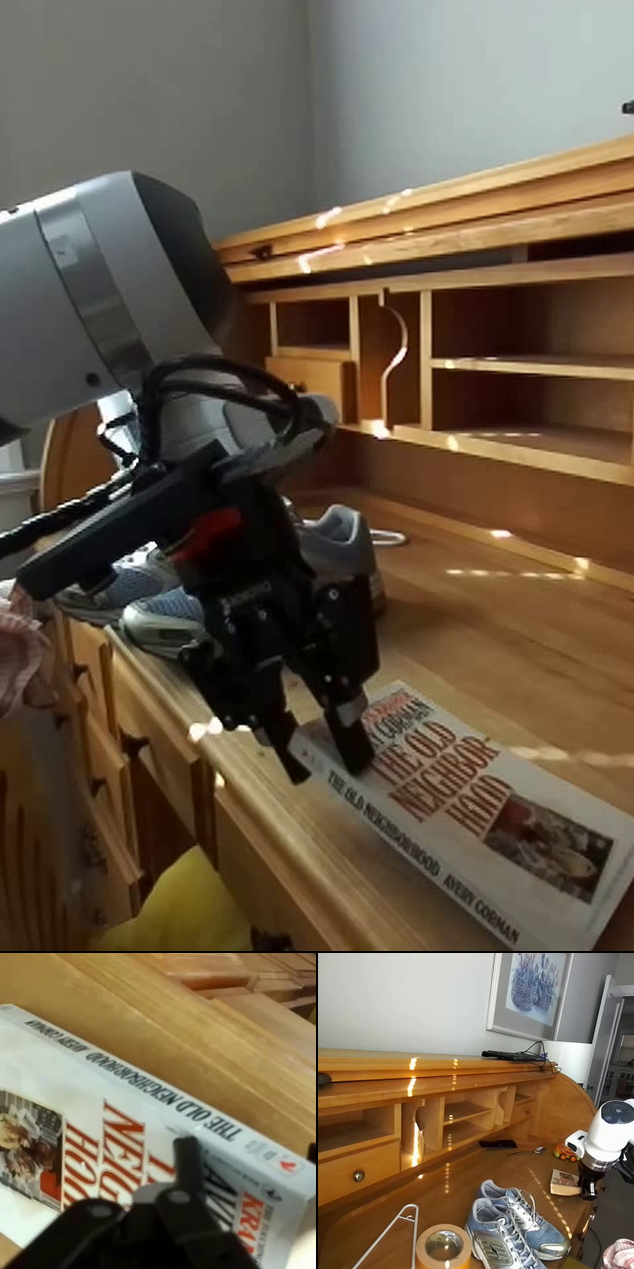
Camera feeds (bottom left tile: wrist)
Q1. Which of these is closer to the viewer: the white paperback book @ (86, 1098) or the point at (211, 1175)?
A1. point at (211, 1175)

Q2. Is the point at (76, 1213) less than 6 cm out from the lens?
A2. no

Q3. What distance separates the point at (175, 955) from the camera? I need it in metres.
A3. 0.285

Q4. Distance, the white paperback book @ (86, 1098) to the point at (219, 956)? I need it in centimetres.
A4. 18.7

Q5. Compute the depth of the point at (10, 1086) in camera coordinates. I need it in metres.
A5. 0.217

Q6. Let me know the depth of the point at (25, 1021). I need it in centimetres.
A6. 21.3

